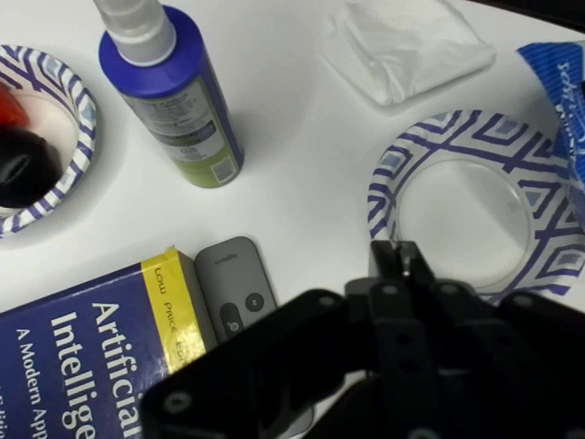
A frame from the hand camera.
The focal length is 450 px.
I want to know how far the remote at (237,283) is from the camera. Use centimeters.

About 31.8 cm

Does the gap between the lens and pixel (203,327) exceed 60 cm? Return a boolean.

False

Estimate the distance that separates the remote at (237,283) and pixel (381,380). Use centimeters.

About 24.1 cm

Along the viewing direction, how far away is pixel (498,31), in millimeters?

About 370 mm

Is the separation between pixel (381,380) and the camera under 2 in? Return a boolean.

False

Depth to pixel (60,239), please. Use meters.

About 0.341 m

